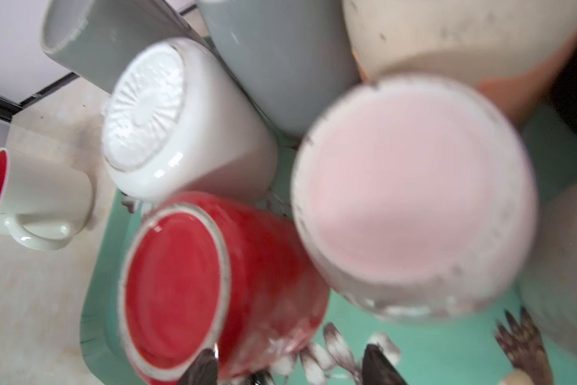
Pushing the red mug at (222, 284) away from the handle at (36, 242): left or right, camera view?
right

Which side edge of the image is the handle close to, left or right?
left

From the camera's view, the space between the white mug at (33, 195) and the red mug at (222, 284) lies on which side of the red mug at (222, 284), right or left?
left

Pulled directly away from the camera, would the white mug at (33, 195) lead the way ahead of the red mug at (222, 284)?
yes

